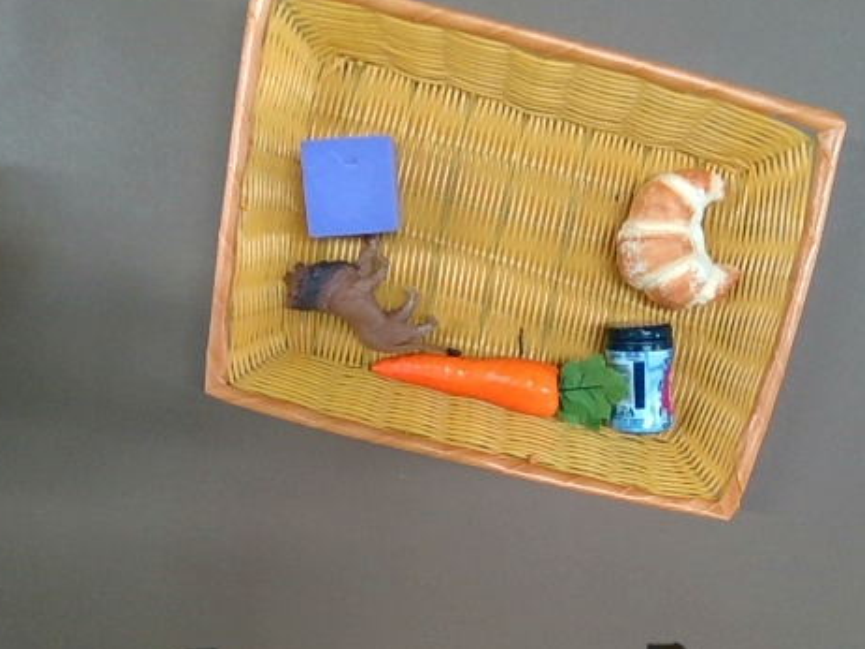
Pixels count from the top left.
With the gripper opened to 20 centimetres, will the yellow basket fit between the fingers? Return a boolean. False
